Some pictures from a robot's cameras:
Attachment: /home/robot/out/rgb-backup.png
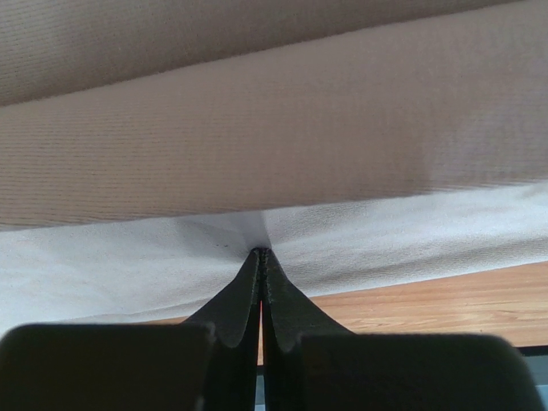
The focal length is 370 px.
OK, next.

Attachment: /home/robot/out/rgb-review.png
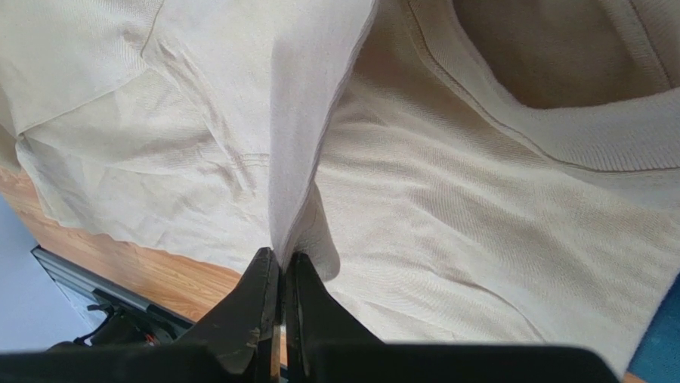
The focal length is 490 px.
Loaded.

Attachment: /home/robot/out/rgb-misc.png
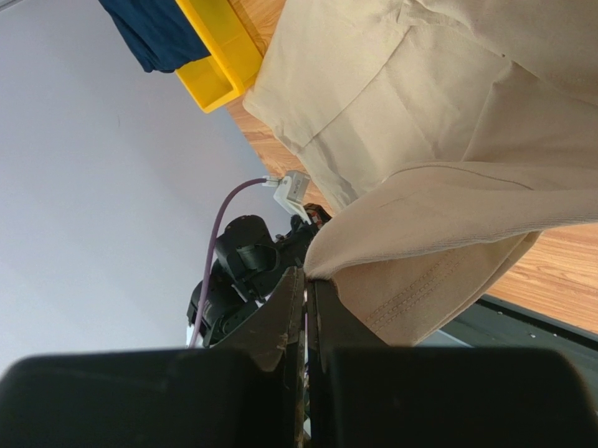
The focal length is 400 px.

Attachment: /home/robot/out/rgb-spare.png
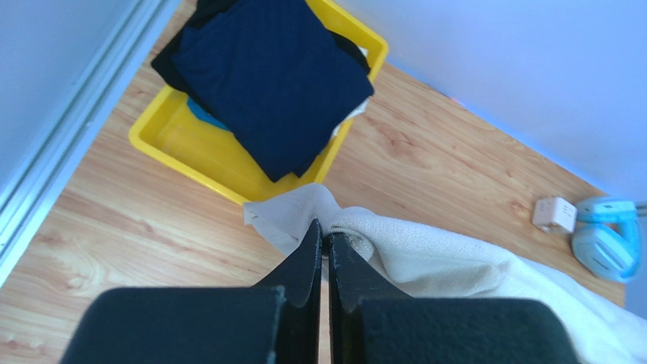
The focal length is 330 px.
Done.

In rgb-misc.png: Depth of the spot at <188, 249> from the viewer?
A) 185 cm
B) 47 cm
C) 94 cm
C
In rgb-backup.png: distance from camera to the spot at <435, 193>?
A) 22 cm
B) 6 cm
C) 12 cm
C
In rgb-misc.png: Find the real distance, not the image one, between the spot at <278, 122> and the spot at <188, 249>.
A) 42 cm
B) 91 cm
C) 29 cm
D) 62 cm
A
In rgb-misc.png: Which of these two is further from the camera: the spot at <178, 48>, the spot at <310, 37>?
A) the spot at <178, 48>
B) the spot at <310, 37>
A
